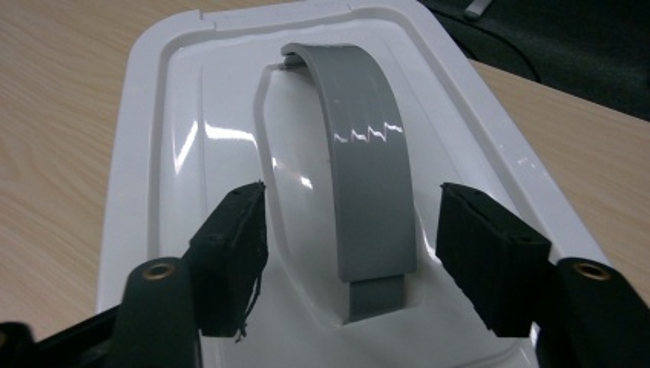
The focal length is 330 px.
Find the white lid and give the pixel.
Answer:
(190, 138)

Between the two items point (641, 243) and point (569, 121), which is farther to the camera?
point (569, 121)

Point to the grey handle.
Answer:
[368, 177]

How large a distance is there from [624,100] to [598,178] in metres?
1.275

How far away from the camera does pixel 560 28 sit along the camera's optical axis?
1.429 m

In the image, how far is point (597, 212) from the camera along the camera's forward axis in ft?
0.898

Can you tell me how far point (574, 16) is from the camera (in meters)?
1.472

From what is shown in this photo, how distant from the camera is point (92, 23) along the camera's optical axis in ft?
1.332

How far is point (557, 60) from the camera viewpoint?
1.318m

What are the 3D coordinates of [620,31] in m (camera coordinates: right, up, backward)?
(1.259, 0.649, -1.413)

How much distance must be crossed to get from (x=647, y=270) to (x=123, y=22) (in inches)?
22.77

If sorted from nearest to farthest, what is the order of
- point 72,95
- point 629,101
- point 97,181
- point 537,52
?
1. point 97,181
2. point 72,95
3. point 629,101
4. point 537,52

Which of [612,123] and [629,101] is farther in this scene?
[629,101]

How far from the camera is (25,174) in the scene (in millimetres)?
291

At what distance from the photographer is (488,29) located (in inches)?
55.82

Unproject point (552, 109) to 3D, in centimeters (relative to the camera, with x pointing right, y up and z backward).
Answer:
(23.2, 7.5, -33.6)

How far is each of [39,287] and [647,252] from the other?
456mm

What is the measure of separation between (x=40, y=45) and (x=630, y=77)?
1.752m

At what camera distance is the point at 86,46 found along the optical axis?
383mm
